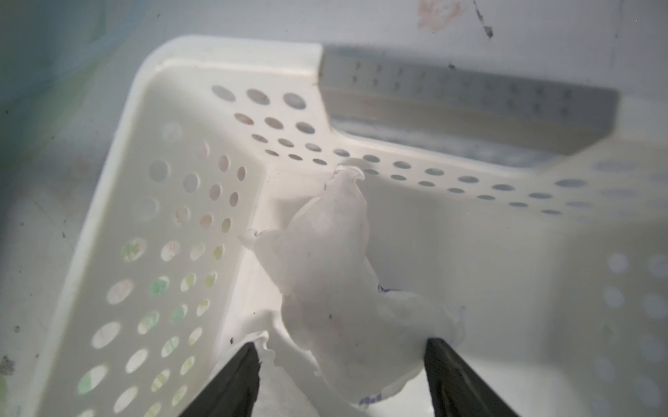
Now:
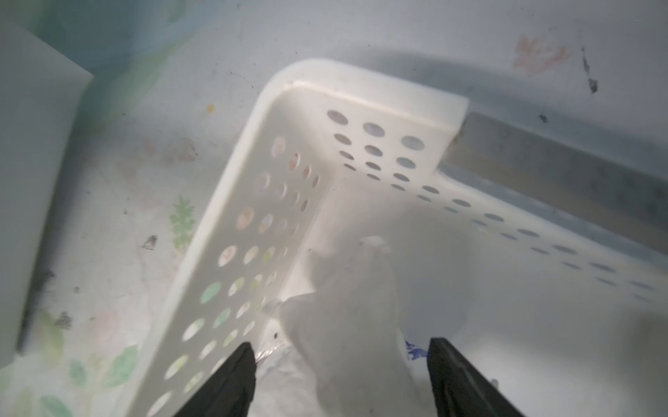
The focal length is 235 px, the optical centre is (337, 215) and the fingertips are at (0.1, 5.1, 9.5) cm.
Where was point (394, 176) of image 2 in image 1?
[308, 149]
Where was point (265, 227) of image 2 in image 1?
[183, 221]
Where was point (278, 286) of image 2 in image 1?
[224, 287]
